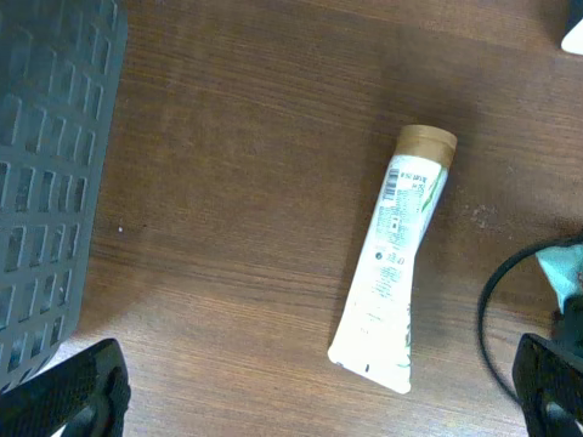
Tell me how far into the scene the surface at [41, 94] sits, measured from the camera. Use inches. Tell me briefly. I'd say 9.8 inches.
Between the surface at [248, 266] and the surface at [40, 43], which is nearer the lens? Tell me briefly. The surface at [40, 43], I think.
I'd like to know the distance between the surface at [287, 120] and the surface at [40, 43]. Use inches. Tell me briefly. It comes to 7.3 inches.
